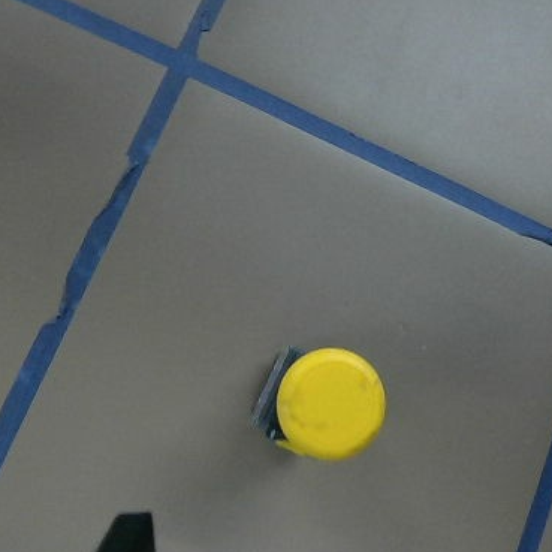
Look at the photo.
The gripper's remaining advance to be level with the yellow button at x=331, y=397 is 8.1 cm.
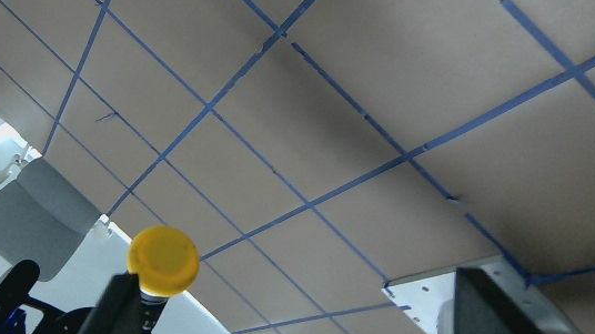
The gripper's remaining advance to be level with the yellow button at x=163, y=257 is 17.1 cm.
